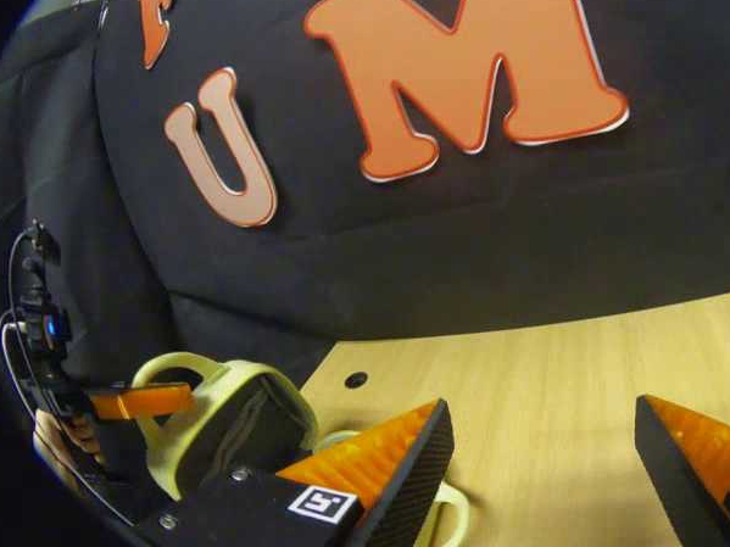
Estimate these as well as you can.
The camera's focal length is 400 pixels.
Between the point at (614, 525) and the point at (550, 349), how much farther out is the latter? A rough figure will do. 302 mm
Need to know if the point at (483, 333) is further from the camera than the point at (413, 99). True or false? true
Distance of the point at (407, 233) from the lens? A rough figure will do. 581 mm
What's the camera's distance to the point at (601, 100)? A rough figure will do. 337 mm
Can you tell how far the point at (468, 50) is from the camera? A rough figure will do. 365 mm
